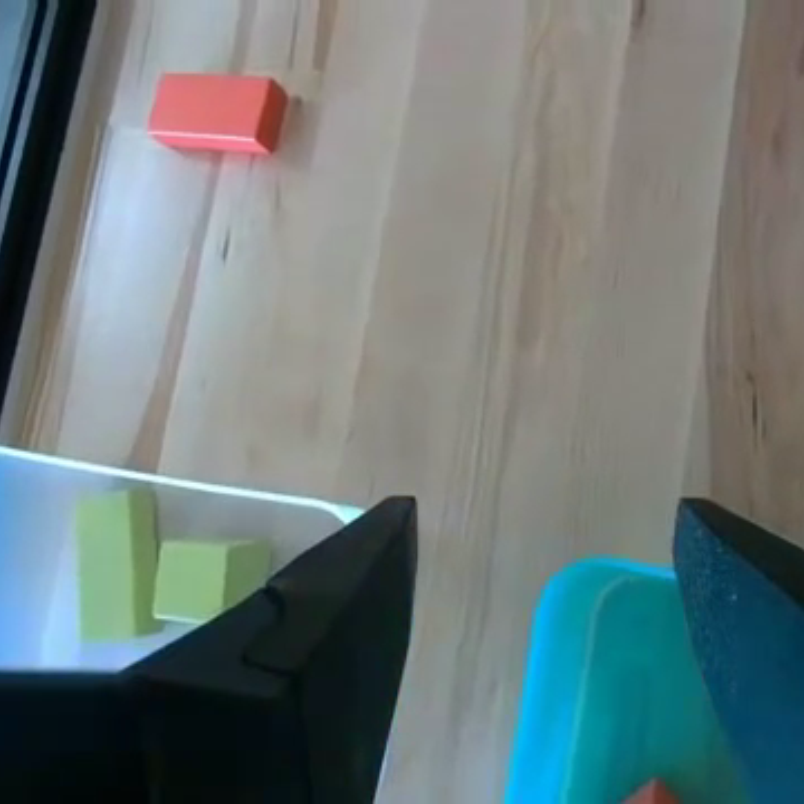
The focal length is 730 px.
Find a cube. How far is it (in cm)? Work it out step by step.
Pixel: (117, 543)
Endpoints: (113, 493), (121, 638)
Size in the image = sqrt((121 - 113)^2 + (638 - 493)^2) = 145 px
Physical size: about 6.0 cm
Depth = focal length * physical size / size in the image = 730 * 6.0 / 145 = 30.2 cm
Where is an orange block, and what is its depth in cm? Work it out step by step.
Pixel: (215, 112)
Endpoints: (216, 151), (220, 75)
Size in the image = sqrt((220 - 216)^2 + (151 - 75)^2) = 76 px
Physical size: about 3.4 cm
Depth = focal length * physical size / size in the image = 730 * 3.4 / 76 = 32.7 cm
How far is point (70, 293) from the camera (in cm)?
34.8
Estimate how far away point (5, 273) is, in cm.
34.8
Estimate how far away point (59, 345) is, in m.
0.345
